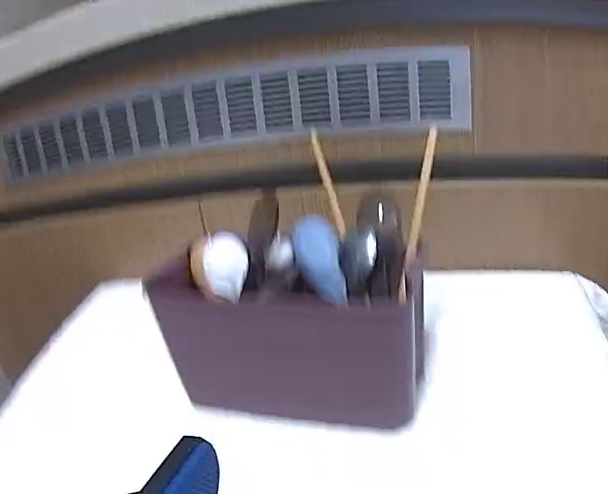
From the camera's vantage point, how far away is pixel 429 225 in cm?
49.2

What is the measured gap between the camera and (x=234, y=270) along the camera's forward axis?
0.369 m

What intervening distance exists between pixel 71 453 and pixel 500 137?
0.466 meters

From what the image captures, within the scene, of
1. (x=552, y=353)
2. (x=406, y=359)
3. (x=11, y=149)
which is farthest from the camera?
(x=11, y=149)

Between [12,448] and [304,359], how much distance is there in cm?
28.3

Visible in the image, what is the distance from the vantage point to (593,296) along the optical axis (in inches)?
17.38

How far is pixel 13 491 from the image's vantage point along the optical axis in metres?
0.311

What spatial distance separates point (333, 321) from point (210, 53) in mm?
320

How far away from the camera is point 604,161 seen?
0.422 metres

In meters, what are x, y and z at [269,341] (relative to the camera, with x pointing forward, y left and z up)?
(0.311, 0.023, -0.059)

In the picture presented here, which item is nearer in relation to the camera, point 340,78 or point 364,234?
point 364,234

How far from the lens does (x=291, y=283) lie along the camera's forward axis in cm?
34.6

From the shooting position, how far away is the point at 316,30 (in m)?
0.436

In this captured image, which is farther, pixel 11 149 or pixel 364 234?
pixel 11 149

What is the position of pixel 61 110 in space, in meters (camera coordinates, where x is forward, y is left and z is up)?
(0.533, 0.297, 0.164)

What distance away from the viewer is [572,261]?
0.466 meters

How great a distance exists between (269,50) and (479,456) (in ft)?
1.293

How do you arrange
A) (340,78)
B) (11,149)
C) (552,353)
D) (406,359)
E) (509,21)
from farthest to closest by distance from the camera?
(11,149) > (340,78) > (509,21) > (552,353) > (406,359)

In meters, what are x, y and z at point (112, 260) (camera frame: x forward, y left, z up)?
(0.607, 0.247, -0.012)

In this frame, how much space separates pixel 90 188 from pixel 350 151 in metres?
0.320

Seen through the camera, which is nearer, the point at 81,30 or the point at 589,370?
the point at 589,370

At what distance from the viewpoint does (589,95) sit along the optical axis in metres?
0.395

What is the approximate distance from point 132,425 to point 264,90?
0.324 m
